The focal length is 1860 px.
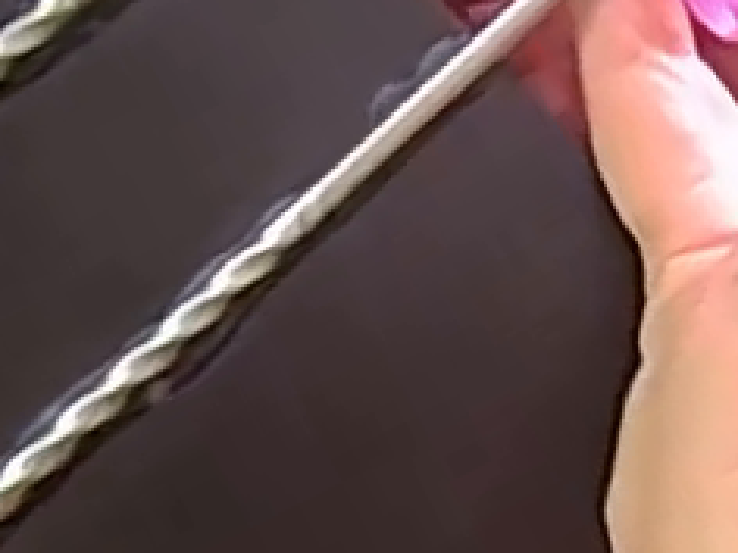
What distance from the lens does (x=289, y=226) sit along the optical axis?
271 mm

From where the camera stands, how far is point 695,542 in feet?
0.731

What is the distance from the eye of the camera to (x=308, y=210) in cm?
27.2

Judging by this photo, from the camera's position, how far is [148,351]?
0.268 m

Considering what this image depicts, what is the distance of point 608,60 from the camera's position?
11.03 inches

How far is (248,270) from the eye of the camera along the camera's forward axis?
270 mm

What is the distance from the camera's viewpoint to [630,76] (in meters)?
0.277
